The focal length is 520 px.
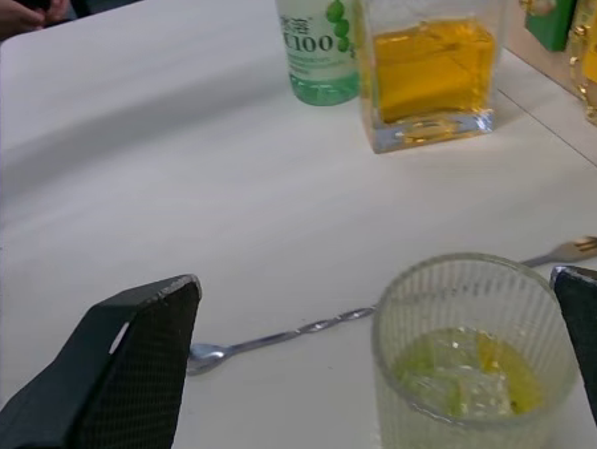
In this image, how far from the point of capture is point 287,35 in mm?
411

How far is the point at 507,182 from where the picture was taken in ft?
1.14

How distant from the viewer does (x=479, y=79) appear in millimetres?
354

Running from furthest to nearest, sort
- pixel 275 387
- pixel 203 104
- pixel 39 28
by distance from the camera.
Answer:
pixel 39 28
pixel 203 104
pixel 275 387

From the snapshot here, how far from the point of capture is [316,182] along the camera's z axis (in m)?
0.37

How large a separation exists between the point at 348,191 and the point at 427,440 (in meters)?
0.21

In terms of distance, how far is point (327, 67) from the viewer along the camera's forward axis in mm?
414

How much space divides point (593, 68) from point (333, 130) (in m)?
0.19

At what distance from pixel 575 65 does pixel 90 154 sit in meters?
0.38

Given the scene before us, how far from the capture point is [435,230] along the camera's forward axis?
325 mm

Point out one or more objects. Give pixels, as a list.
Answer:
- glass (474, 381)

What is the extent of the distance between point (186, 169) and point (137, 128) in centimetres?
8.0

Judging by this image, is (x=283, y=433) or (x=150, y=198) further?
(x=150, y=198)

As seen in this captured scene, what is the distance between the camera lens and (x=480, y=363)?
20.9 cm

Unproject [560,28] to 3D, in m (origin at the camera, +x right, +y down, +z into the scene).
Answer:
(0.194, -0.145, 0.380)

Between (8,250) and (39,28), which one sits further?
(39,28)

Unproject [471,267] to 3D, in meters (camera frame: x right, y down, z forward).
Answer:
(0.066, 0.017, 0.195)

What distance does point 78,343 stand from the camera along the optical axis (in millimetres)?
68
